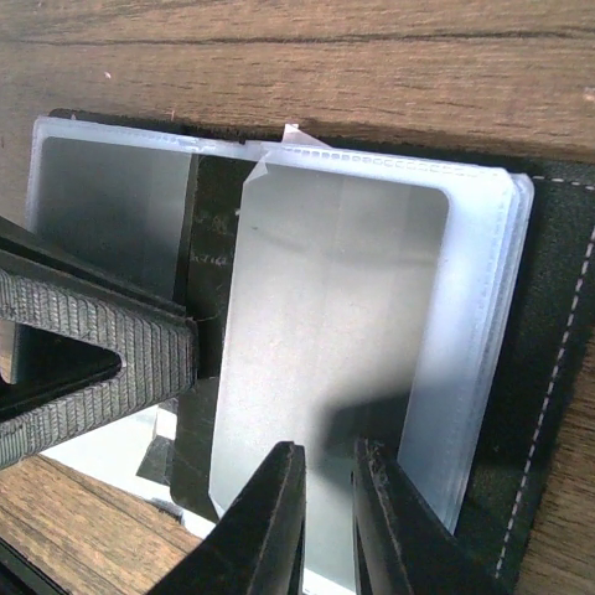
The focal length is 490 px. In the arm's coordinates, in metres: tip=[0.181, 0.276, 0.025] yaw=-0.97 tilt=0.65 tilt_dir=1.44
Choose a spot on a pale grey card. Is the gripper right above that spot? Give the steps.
Pale grey card: at (325, 335)
Spot straight below the gripper: (335, 468)
Offset right in the picture ≈ -0.001 m
Offset up in the picture ≈ 0.026 m
Picture right, in the arm's axes = (cos(yaw), sin(yaw)) = (cos(-0.97), sin(-0.97)) = (0.565, -0.825)
Picture up, in the arm's axes = (-sin(yaw), cos(yaw)) = (0.825, 0.565)
Move = offset right * picture right + offset up * picture up = -0.001 * (0.565, -0.825) + 0.026 * (0.825, 0.565) = (0.021, 0.016) m
Target = tip + move = (0.181, 0.276) + (0.021, 0.016) = (0.202, 0.292) m
Length of the move = sqrt(0.021^2 + 0.016^2) = 0.026 m
Lined up (within 0.02 m)? 0.026 >= 0.02, so no
